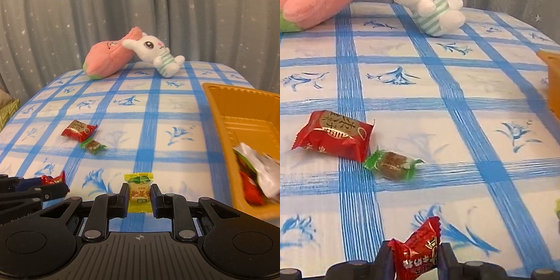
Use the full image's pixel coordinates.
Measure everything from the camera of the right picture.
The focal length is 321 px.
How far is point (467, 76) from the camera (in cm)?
41.1
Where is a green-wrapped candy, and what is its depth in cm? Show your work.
Pixel: (392, 164)
Endpoints: (367, 158), (414, 172)
Size in the image = √((414 - 367)² + (172 - 158)²) = 49 px
Physical size ≈ 4.0 cm
Distance from the camera = focal length · physical size / size in the image = 321 · 4.0 / 49 = 26.2 cm
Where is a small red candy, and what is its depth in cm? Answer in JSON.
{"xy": [417, 261], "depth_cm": 14.0}
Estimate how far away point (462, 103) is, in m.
0.363
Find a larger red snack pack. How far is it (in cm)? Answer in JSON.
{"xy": [332, 134], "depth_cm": 25.6}
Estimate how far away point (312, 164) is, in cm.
26.1
